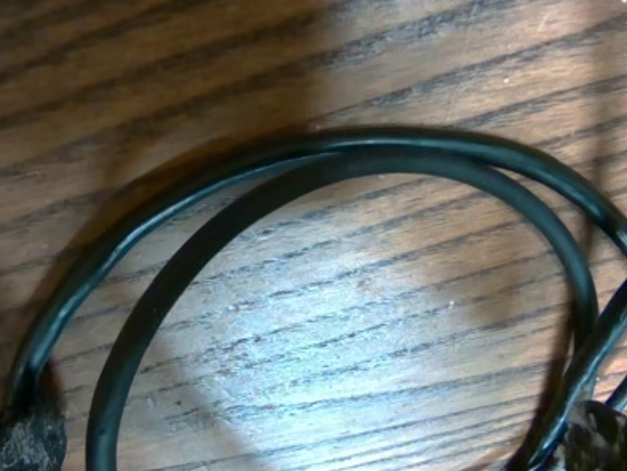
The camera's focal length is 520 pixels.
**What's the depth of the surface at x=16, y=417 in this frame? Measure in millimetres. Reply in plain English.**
The surface at x=16, y=417 sits 82 millimetres from the camera.

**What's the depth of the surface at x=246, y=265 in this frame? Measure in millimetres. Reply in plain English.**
The surface at x=246, y=265 sits 93 millimetres from the camera.

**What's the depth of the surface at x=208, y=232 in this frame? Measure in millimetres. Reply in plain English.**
The surface at x=208, y=232 sits 88 millimetres from the camera.

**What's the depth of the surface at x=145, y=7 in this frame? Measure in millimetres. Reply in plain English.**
The surface at x=145, y=7 sits 72 millimetres from the camera.

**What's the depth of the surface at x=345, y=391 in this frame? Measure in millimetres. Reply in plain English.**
The surface at x=345, y=391 sits 110 millimetres from the camera.

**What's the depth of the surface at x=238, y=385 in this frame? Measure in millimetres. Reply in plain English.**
The surface at x=238, y=385 sits 105 millimetres from the camera.

